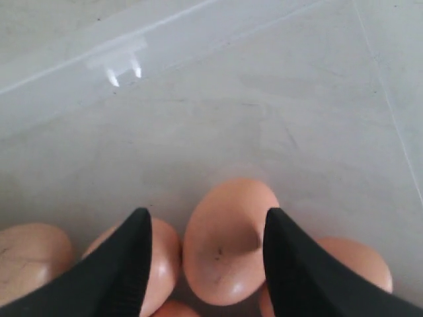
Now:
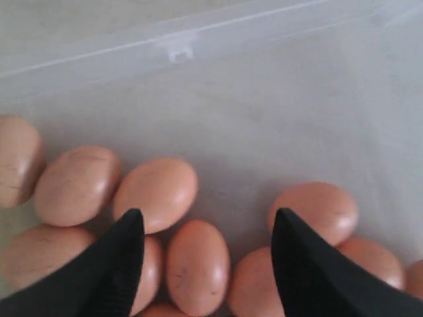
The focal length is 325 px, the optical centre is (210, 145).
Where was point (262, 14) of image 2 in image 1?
out of view
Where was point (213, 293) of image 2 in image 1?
out of view
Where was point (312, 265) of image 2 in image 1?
on the gripper
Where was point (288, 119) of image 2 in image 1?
[276, 138]
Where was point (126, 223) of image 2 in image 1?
on the gripper
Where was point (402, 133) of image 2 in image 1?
out of view
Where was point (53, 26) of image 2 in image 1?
out of view
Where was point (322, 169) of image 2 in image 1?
[335, 204]
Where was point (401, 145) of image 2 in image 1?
out of view
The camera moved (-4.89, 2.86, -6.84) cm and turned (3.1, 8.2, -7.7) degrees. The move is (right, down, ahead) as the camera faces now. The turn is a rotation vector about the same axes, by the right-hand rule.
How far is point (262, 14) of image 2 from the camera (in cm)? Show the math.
Match in image 1: out of view, so can't triangulate
Depth by eye ≈ 25.0 cm
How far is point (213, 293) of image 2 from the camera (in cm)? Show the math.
Match in image 1: out of view, so can't triangulate
Depth by eye ≈ 19.6 cm
